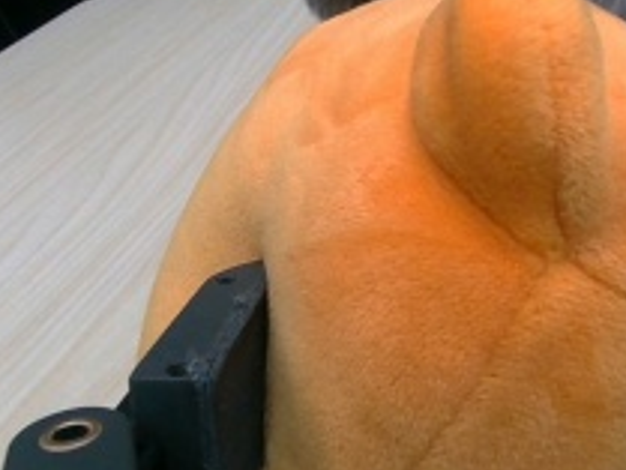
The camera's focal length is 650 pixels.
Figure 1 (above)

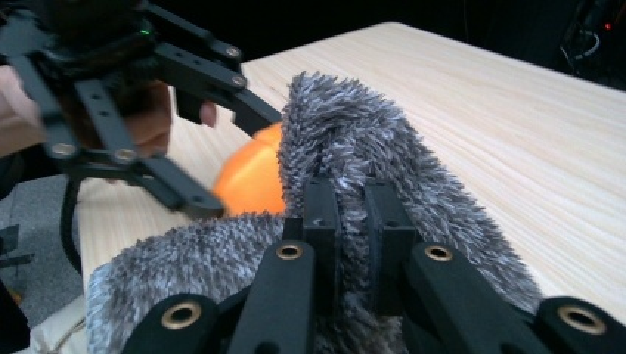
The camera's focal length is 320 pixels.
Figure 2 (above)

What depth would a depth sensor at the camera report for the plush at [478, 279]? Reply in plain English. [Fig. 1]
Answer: The plush at [478, 279] lies at roughly 6.9 cm from the camera.
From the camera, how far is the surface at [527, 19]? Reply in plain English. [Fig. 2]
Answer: The scene depth at the surface at [527, 19] is 133.4 cm.
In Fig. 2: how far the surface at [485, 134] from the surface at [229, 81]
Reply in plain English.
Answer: The straight-line distance between the surface at [485, 134] and the surface at [229, 81] is 29.2 cm.
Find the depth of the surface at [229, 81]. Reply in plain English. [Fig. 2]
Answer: The distance between the lens and the surface at [229, 81] is 17.0 cm.
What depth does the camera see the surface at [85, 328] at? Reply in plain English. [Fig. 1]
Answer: The photo places the surface at [85, 328] at a depth of 26.2 cm.
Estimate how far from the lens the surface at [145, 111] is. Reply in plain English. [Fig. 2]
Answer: The camera sees the surface at [145, 111] at a depth of 18.9 cm.
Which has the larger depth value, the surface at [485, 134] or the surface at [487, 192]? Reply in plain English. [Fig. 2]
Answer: Of the surface at [485, 134] and the surface at [487, 192], the one farther from the camera is the surface at [485, 134].
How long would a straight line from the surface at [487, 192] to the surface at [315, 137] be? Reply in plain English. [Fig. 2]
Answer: Between the surface at [487, 192] and the surface at [315, 137], the distance is 24.0 cm.
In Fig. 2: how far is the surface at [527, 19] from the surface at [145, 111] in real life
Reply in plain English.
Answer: Measured in 3D, the distance from the surface at [145, 111] to the surface at [527, 19] is 164.3 cm.
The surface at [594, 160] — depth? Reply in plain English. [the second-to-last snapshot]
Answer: From where the picture was taken, the surface at [594, 160] is about 6.5 cm away.
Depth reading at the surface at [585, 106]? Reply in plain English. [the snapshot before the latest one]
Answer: The distance from the camera to the surface at [585, 106] is 6.3 cm.
